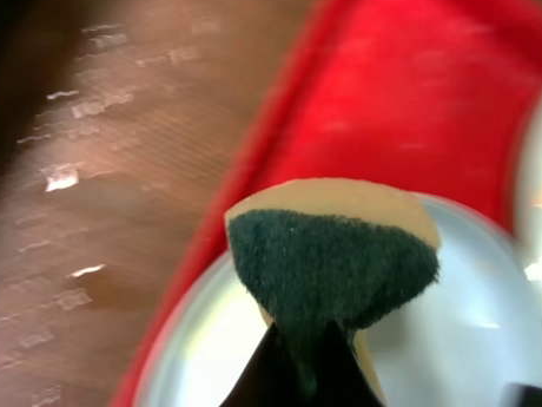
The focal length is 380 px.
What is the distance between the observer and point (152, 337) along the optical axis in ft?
0.50

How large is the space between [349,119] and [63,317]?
13.9 centimetres

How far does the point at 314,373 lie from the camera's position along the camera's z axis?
8.1 centimetres

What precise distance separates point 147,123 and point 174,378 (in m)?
0.10

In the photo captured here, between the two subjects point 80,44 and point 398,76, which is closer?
point 80,44

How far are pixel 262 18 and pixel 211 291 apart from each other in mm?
116

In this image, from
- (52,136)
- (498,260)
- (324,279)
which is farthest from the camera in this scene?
(498,260)

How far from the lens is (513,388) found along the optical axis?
6.85 inches

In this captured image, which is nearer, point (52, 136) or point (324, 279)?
point (324, 279)

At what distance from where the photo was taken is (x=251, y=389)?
63 mm

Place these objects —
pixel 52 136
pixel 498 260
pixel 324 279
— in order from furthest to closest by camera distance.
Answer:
pixel 498 260
pixel 52 136
pixel 324 279

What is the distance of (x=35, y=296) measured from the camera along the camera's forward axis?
0.478ft

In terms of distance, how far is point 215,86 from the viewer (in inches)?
6.28

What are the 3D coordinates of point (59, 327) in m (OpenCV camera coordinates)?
(-0.077, 0.046, 0.147)

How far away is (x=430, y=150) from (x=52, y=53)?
16.2 centimetres

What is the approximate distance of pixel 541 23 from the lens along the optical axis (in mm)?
178

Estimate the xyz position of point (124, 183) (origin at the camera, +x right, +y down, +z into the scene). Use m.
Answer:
(-0.056, -0.008, 0.152)

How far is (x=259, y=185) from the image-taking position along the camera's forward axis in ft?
0.53

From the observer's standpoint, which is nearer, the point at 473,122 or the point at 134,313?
the point at 134,313

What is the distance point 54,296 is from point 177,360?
51mm

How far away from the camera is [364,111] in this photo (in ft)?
0.56

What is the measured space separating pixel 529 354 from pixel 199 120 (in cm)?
19.1

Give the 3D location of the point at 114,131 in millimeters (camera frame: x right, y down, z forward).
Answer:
(-59, -27, 152)
